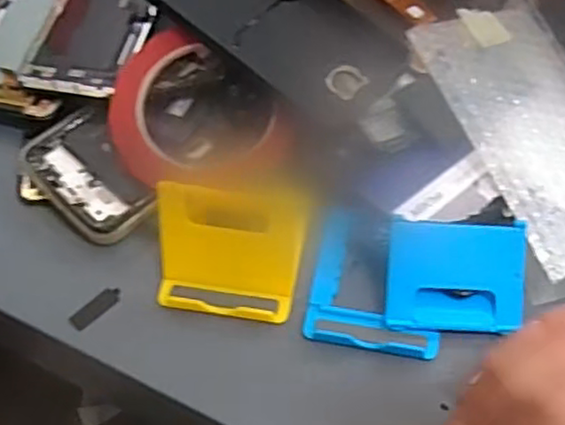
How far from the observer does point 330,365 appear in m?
0.343

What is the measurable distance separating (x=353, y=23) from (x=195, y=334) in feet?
0.679

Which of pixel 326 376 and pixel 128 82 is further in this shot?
pixel 128 82

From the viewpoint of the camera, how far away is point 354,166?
0.385 meters

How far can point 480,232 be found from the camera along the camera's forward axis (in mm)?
349

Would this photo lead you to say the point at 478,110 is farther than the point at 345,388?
Yes

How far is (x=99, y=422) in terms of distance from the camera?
1.030 meters

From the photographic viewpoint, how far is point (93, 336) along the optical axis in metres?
0.354

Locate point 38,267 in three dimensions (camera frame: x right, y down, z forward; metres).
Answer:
(-0.134, 0.031, 0.383)

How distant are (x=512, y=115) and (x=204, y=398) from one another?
230 mm

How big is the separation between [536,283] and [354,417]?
121mm

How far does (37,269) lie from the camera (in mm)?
383

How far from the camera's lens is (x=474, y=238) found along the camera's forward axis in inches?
13.75

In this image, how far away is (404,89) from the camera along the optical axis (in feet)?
1.292

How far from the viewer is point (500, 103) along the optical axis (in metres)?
0.387

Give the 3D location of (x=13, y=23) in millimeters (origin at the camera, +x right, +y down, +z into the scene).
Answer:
(-172, -121, 461)

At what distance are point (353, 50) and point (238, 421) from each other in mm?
222

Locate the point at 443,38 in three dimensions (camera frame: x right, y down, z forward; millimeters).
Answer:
(97, -104, 410)

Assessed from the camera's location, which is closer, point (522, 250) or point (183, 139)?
point (522, 250)

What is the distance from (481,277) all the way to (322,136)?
0.119 meters

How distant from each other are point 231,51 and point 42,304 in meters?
0.176
